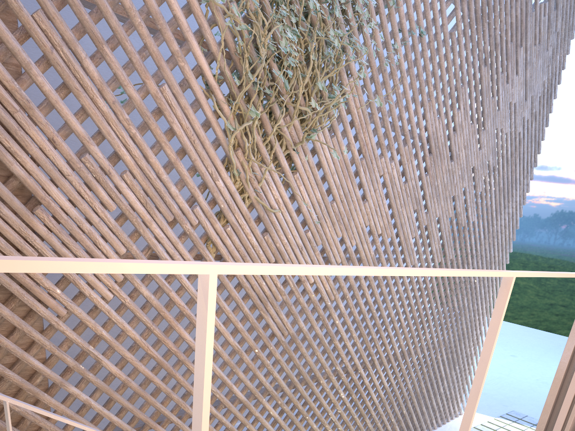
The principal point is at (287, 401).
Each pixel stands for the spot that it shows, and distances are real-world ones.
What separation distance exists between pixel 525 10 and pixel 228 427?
3609 millimetres

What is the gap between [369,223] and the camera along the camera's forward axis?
2770mm

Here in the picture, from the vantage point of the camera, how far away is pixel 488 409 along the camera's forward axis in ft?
18.4

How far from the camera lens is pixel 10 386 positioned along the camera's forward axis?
167 cm

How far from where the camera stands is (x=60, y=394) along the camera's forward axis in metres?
3.25

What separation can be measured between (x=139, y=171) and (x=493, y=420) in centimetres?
476

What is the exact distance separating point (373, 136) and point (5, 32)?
6.02ft

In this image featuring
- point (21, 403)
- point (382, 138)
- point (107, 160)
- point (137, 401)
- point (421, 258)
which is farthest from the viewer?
point (137, 401)

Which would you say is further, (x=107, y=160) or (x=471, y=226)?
(x=471, y=226)

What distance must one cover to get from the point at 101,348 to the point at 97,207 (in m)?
1.88

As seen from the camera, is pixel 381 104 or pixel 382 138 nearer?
pixel 381 104

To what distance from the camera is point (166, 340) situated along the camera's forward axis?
1.98 meters

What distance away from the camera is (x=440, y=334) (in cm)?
410

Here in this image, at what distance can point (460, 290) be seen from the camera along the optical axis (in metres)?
4.28

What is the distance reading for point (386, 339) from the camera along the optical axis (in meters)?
3.41

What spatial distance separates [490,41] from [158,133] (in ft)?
8.99

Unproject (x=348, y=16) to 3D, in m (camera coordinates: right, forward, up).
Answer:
(0.28, 2.13, 1.77)

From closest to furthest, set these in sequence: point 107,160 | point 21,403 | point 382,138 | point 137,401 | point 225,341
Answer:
point 21,403, point 107,160, point 225,341, point 382,138, point 137,401

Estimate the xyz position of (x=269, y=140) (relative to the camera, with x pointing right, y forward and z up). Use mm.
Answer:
(-78, 2050, 1157)

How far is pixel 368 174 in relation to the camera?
8.54 ft

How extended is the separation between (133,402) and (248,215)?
981 mm

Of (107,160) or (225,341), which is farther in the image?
(225,341)

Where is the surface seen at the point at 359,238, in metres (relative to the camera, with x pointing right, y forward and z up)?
(0.43, 2.77, 0.98)
